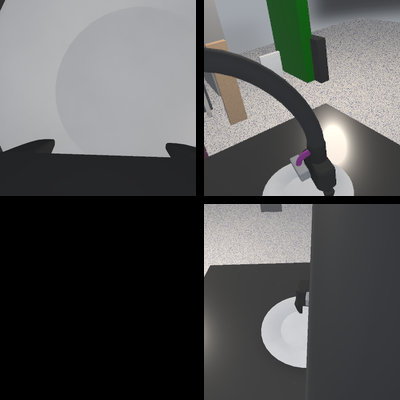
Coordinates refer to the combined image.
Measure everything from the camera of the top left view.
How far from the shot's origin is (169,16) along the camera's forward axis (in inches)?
4.32

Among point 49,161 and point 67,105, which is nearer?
point 49,161

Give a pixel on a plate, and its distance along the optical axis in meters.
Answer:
(109, 75), 0.116 meters

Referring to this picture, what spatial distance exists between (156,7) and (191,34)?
36 mm

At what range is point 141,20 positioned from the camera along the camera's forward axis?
0.110 meters

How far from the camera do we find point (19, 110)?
0.369 ft

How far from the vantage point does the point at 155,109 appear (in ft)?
0.395

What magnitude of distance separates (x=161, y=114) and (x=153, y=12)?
0.085 meters

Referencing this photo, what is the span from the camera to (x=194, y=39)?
112mm

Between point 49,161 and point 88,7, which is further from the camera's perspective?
point 88,7

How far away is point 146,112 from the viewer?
121mm

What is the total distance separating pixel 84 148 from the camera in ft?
0.412

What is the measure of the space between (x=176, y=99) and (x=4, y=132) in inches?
5.92

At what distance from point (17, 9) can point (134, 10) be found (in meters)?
0.090

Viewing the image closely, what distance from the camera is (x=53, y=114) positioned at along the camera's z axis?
120mm

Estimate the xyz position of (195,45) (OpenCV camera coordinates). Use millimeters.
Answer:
(80, -43, 113)

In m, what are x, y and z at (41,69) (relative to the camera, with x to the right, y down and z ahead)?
(-0.048, -0.024, 0.112)
